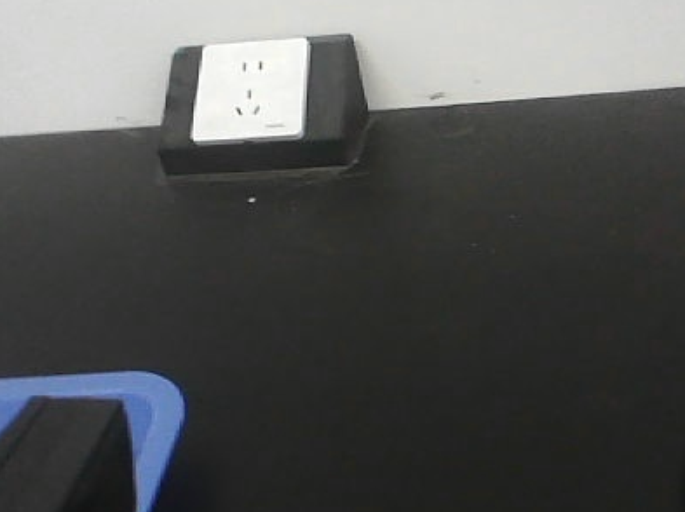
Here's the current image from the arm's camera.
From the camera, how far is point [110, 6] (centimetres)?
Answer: 69.8
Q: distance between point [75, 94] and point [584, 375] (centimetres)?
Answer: 51.9
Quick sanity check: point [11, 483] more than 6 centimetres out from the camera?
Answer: Yes
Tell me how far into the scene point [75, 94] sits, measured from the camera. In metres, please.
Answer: 0.752
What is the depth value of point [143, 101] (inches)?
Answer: 29.3
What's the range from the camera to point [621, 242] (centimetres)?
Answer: 49.7
